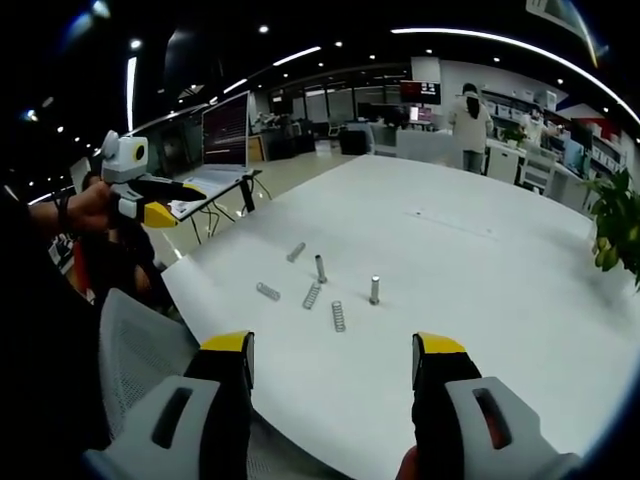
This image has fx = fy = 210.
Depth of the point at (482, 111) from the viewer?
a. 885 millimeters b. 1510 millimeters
b
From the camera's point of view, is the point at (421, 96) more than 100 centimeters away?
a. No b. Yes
b
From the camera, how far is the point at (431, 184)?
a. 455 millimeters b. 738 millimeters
b
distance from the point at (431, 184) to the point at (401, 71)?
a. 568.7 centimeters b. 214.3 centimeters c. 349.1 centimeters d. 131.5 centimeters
a
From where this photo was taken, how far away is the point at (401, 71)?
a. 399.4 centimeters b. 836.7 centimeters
a
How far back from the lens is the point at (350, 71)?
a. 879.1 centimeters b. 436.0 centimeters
b
